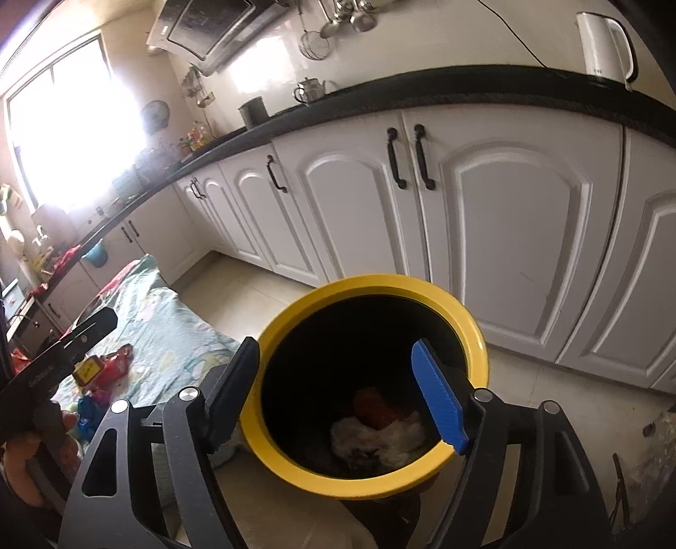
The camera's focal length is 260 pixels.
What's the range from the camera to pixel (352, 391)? The camera is separated from pixel (352, 391) by 435 mm.
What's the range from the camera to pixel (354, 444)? The camera is separated from pixel (354, 444) by 334 mm.
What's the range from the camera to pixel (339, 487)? The camera is separated from pixel (339, 487) by 160 mm.
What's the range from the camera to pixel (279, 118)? The camera is separated from pixel (279, 118) by 541 mm.
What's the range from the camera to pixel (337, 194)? The camera is separated from pixel (337, 194) by 631 mm.
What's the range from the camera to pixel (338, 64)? The camera is separated from pixel (338, 64) by 852 mm.
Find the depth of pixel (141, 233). The camera is separated from pixel (141, 233) by 1337 mm.
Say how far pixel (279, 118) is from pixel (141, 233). Going straight from pixel (279, 118) to pixel (141, 233) covers 1393 mm.
